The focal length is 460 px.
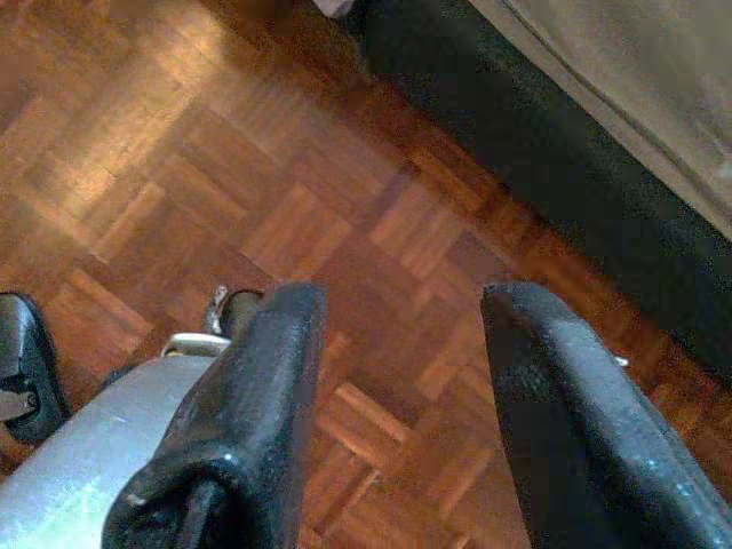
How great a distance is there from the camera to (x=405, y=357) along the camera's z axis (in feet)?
2.262

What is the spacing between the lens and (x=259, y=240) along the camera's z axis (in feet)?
2.135

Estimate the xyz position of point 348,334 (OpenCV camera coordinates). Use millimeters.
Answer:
(-20, 94, 673)

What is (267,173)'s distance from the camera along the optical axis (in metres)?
0.647

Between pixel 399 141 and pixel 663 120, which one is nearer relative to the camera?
pixel 663 120

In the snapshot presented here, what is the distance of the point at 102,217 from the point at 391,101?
0.436 metres

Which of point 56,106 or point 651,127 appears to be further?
point 56,106

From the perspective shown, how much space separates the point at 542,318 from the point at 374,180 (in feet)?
1.994

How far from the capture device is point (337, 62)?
2.120 ft

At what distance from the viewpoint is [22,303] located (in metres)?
0.599

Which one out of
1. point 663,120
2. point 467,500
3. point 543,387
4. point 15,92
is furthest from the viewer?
point 467,500

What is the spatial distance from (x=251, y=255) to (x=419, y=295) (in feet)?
0.834

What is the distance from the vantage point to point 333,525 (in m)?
0.686

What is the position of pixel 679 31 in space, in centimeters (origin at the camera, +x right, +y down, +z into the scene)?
(23.8, -17.8, 33.4)

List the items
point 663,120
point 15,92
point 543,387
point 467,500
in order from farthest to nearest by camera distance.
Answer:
point 467,500 → point 15,92 → point 663,120 → point 543,387

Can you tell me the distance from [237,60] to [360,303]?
384 mm

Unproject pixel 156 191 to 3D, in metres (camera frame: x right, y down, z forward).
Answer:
(-0.281, -0.108, 0.621)

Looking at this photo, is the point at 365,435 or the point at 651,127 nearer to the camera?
the point at 651,127

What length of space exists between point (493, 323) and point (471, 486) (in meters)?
0.724

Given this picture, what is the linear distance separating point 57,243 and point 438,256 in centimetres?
53.1

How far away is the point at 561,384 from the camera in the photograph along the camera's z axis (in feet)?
0.205

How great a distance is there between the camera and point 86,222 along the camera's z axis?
2.013 feet

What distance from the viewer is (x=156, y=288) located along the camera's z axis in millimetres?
627
